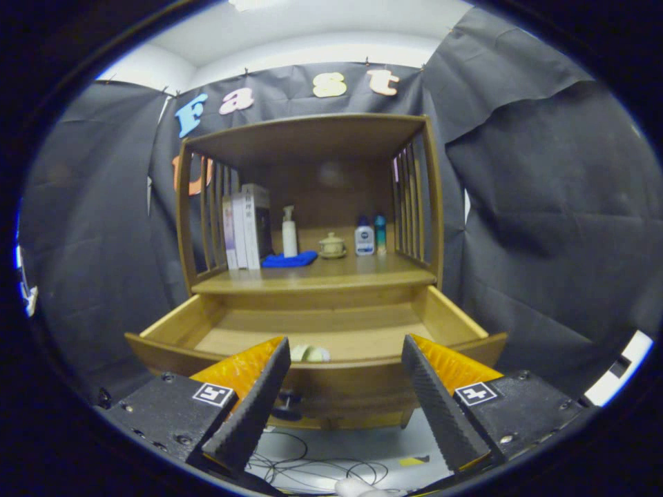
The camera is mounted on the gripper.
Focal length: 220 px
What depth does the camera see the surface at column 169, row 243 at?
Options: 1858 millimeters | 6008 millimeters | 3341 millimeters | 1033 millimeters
1033 millimeters
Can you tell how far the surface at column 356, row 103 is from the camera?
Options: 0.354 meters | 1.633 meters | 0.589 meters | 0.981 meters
0.981 meters
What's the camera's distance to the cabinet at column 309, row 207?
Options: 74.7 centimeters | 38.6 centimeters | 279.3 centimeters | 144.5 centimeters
74.7 centimeters
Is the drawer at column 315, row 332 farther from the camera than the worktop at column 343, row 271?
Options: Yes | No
No
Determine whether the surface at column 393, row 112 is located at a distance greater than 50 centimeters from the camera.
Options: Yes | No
Yes
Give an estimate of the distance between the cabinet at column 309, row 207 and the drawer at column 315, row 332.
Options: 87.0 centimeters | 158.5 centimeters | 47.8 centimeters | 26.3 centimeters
47.8 centimeters
